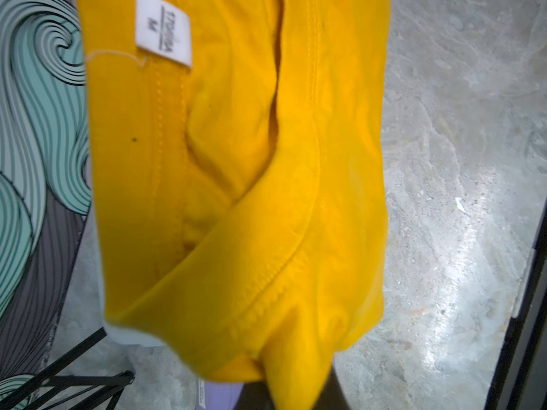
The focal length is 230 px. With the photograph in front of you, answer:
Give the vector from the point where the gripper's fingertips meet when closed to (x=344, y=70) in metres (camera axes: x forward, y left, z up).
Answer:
(0.041, -0.035, 0.127)

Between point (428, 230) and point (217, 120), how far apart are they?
12.20 inches

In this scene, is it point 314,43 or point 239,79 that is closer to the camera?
point 239,79

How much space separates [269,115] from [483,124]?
1.094ft

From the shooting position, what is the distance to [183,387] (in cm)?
39.4

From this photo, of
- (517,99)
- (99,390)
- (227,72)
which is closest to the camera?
(227,72)

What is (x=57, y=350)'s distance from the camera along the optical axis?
1.641 feet

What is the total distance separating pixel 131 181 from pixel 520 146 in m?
0.405

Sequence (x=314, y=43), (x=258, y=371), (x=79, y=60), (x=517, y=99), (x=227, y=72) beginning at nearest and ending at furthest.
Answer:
(x=258, y=371), (x=227, y=72), (x=314, y=43), (x=517, y=99), (x=79, y=60)

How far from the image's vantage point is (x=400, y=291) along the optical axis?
0.296 meters

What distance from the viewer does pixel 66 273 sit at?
51.2 cm

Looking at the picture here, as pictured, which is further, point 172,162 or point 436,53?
point 436,53

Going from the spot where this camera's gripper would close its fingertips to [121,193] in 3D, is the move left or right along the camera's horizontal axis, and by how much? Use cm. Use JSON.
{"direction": "left", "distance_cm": 5.9}

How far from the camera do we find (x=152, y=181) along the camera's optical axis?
3.27 inches

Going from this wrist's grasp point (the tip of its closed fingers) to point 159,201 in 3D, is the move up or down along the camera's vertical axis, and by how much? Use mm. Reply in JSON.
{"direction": "up", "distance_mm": 52}

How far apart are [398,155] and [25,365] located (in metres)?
0.794

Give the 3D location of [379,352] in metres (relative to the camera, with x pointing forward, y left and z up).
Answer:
(0.299, -0.145, -0.187)

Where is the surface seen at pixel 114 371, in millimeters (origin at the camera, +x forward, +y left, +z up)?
(446, 291, -288)

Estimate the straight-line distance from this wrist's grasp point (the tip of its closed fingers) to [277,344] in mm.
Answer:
30

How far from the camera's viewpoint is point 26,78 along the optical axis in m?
0.396

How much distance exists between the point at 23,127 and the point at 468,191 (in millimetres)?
678

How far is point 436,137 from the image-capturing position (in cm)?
29.4

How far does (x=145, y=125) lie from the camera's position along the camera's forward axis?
83mm

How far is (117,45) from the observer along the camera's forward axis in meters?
0.080

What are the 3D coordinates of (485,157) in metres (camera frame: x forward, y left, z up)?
(0.274, -0.274, 0.058)

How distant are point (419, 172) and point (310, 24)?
259 mm

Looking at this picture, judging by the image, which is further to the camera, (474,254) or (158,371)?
(158,371)
